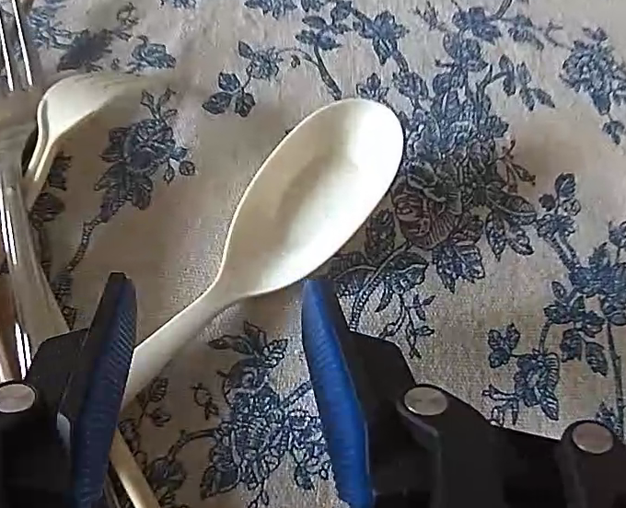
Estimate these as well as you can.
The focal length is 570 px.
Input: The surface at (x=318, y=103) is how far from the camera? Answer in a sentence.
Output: The surface at (x=318, y=103) has a depth from the camera of 18.2 centimetres.
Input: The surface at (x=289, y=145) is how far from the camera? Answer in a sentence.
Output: The surface at (x=289, y=145) has a depth from the camera of 15.4 centimetres.
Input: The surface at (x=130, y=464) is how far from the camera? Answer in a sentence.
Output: The surface at (x=130, y=464) has a depth from the camera of 12.4 centimetres.
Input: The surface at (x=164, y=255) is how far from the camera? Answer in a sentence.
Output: The surface at (x=164, y=255) has a depth from the camera of 15.4 centimetres.
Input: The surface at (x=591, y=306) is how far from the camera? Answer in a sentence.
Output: The surface at (x=591, y=306) has a depth from the camera of 15.4 centimetres.
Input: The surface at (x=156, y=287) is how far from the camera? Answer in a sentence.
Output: The surface at (x=156, y=287) has a depth from the camera of 15.0 centimetres.
